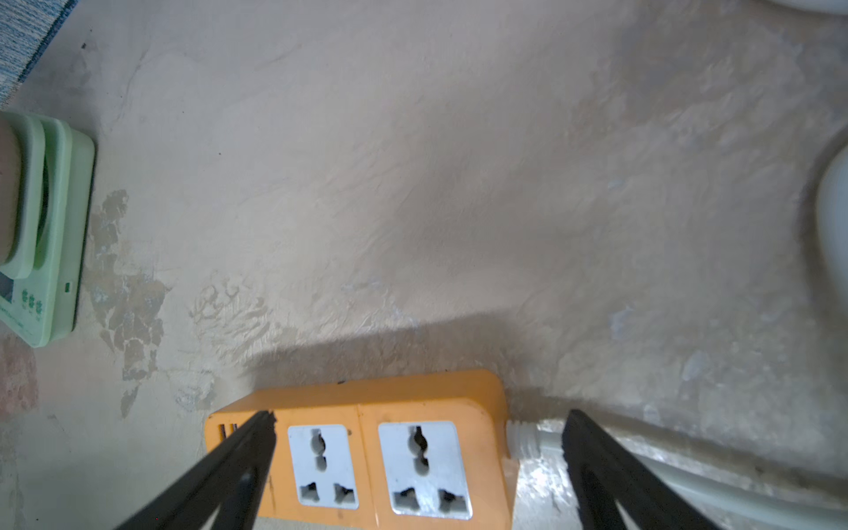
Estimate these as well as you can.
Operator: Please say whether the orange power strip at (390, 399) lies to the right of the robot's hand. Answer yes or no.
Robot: No.
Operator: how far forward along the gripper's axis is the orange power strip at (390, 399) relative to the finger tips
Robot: Close to 2.6 centimeters.
